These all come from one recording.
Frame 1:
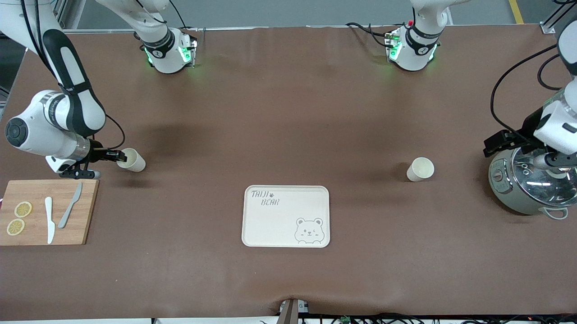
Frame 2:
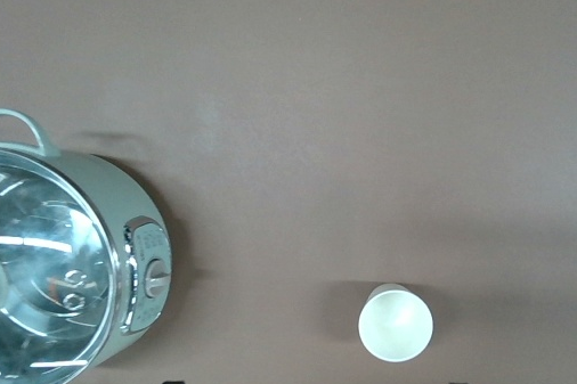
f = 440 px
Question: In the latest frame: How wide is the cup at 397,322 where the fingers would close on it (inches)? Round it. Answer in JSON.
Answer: {"result_in": 3}

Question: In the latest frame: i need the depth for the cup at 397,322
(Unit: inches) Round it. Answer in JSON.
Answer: {"result_in": 19}

